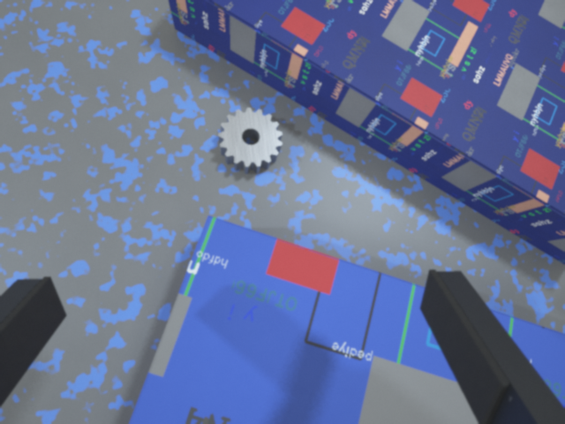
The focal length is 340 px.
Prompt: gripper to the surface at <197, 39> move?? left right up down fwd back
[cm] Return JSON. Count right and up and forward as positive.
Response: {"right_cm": -3.3, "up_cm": 5.6, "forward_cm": 13.6}

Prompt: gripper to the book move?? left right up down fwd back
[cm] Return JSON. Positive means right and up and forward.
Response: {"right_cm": 7.6, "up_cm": 3.7, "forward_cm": 9.4}

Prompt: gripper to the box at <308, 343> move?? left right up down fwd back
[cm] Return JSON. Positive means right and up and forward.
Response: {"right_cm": 2.1, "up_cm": -4.3, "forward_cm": 2.0}

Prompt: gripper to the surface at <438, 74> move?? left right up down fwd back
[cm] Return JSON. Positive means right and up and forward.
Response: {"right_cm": 8.5, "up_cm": 4.3, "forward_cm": 10.0}

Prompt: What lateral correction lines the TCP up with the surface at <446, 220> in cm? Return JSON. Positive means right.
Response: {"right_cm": 9.9}

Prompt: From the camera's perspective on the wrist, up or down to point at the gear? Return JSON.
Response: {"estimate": "up"}

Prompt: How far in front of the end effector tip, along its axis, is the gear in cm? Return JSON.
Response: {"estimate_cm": 9.8}

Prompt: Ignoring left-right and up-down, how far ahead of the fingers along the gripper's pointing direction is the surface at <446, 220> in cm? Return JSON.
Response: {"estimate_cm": 8.6}

